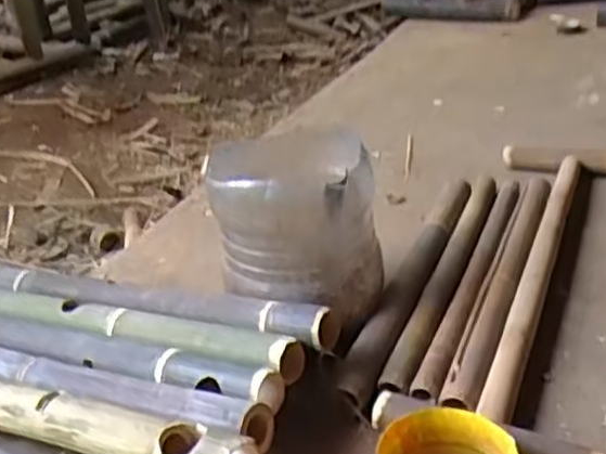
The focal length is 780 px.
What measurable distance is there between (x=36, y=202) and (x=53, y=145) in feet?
1.181

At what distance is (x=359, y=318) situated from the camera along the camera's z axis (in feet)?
3.568

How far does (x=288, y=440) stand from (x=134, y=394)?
0.196m

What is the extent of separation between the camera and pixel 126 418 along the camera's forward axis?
869 mm

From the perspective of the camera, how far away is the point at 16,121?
2.588 meters

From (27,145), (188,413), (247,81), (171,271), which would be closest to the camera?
(188,413)

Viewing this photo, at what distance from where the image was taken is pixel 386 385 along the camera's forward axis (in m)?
1.008

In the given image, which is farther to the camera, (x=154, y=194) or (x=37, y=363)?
(x=154, y=194)

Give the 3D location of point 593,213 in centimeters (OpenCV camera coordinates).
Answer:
(50.2, -2.2, 135.6)

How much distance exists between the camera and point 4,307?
1.241m

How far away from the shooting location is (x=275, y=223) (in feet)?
3.383

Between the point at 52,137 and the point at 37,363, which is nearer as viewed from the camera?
the point at 37,363

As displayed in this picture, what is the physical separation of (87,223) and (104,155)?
0.418m

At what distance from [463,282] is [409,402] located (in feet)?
0.850

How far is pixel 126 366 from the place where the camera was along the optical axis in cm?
99.7

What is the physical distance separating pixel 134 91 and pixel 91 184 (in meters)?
0.741

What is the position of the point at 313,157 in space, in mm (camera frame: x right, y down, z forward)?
(17, -107, 1206)

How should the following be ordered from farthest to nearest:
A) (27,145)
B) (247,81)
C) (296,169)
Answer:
1. (247,81)
2. (27,145)
3. (296,169)

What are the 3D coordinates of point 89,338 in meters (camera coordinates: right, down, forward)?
(-0.292, 0.153, 1.071)

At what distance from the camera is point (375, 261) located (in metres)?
1.131

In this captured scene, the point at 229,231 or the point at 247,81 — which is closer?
the point at 229,231

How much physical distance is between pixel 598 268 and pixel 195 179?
114.9 cm

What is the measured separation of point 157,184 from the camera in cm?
213.0
